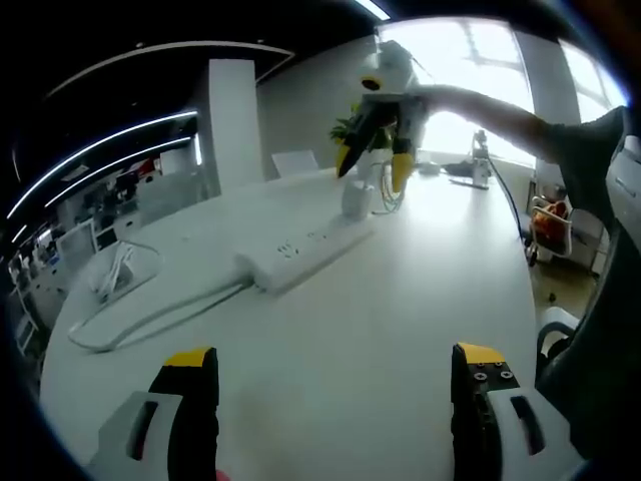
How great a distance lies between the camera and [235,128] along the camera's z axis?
261.6cm

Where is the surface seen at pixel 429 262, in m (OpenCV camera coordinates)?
(0.121, 0.013, 0.234)

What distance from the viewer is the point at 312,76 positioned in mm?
1985

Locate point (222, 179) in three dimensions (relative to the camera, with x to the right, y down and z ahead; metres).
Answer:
(-1.541, -1.039, 2.713)

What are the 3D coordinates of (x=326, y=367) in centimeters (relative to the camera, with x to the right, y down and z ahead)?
(-0.2, 8.0, 13.0)

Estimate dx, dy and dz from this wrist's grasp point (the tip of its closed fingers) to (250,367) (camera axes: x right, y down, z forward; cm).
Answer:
(-5.4, 3.4, 0.6)

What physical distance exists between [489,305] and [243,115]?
3.594 m

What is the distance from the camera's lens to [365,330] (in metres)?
0.158

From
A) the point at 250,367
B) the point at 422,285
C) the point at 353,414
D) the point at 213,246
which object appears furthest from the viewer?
the point at 213,246

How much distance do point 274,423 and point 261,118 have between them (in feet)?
12.154

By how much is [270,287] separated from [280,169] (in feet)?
4.189

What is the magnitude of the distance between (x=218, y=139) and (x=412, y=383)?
131.77 inches

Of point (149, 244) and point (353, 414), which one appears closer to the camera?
point (353, 414)

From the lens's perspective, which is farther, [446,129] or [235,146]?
[235,146]

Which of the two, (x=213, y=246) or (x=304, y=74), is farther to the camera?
(x=304, y=74)

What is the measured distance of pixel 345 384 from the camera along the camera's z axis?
0.117 m

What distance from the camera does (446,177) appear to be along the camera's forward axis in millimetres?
797

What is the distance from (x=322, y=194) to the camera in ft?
1.852

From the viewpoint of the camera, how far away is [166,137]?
2997mm

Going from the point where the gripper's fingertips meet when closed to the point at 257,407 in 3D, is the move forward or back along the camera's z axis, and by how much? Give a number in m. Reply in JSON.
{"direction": "back", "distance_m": 0.022}

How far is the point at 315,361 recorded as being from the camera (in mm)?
135

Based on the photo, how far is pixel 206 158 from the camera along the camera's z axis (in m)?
2.724

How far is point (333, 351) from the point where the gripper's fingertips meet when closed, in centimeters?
3.0

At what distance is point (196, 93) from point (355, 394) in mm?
4171

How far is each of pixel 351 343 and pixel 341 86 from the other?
256.4 cm

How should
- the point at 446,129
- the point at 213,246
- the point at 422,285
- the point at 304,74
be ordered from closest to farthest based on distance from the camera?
1. the point at 422,285
2. the point at 213,246
3. the point at 446,129
4. the point at 304,74

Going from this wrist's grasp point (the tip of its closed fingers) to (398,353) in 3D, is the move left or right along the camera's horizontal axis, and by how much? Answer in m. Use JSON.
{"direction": "right", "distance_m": 0.053}
